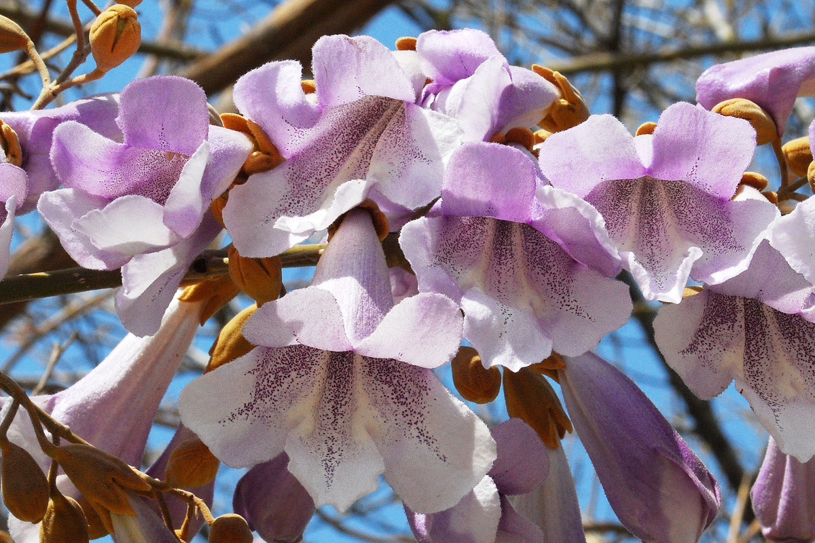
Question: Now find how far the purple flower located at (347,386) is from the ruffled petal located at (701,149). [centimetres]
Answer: Estimated: 7.2cm.

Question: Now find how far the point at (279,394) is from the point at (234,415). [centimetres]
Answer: Estimated: 1.0cm.

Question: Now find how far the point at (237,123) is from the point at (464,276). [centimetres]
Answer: Estimated: 5.0cm.

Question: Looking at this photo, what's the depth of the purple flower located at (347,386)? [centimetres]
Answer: 25.1cm, roughly.

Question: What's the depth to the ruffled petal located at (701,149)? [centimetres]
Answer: Maybe 24.4cm.

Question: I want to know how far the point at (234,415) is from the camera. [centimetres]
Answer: 23.9cm or so.

